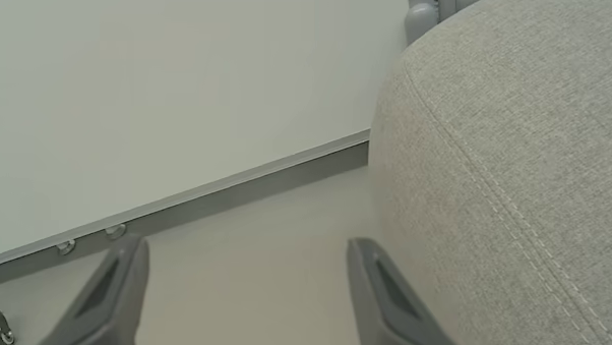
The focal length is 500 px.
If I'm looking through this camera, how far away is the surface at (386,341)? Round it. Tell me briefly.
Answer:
The camera depth at the surface at (386,341) is 8 centimetres.
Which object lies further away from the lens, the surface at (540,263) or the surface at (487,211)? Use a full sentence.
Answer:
Seen from the camera, of the surface at (540,263) and the surface at (487,211) the further one is the surface at (487,211).
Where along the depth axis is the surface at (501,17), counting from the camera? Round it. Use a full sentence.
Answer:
Along the camera's viewing axis, the surface at (501,17) is 38 centimetres out.
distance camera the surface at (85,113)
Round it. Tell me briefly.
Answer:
The camera depth at the surface at (85,113) is 71 centimetres.
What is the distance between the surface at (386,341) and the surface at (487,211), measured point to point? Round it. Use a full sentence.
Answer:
The actual distance between the surface at (386,341) and the surface at (487,211) is close to 22 centimetres.
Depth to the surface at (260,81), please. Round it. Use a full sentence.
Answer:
The distance between the lens and the surface at (260,81) is 74 centimetres.
